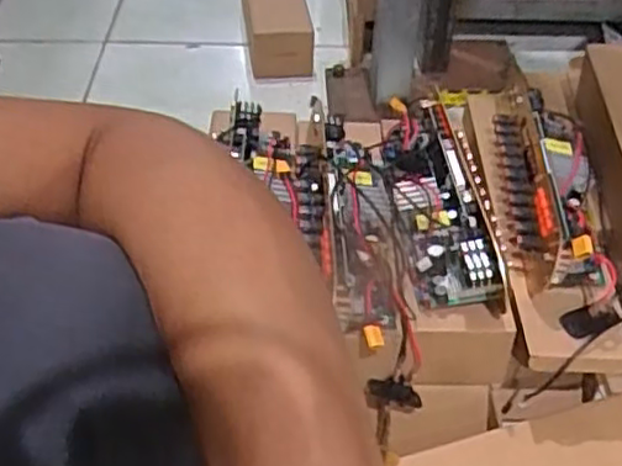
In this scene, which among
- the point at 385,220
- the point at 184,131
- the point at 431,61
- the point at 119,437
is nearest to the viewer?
the point at 119,437

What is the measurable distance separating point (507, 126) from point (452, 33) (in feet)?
1.542

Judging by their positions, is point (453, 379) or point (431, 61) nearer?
point (453, 379)

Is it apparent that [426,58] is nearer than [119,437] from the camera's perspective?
No

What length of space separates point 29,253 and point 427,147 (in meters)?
0.572

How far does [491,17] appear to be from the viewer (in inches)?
48.84

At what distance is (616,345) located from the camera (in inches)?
25.43

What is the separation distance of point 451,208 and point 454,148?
0.071 meters

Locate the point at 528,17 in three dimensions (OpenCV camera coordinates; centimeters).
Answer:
(33.8, -33.4, 123.7)

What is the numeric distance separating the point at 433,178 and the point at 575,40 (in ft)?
2.133

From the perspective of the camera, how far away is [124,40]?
1.233 m

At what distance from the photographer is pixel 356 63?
1.241 m

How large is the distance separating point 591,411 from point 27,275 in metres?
0.577

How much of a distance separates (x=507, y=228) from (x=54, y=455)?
1.916 ft

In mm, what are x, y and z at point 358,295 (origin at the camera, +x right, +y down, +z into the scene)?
(39, 52, 659)

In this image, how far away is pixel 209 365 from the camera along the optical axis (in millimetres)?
191

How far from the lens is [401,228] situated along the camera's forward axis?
0.722 metres

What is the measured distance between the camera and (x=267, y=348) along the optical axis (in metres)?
0.185

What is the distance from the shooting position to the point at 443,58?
1.245 meters

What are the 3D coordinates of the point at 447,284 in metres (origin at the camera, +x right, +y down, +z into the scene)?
(0.114, 0.043, 0.667)

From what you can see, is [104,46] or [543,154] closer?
[543,154]

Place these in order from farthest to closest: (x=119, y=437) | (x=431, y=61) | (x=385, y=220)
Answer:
(x=431, y=61) > (x=385, y=220) > (x=119, y=437)

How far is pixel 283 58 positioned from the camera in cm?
114.6
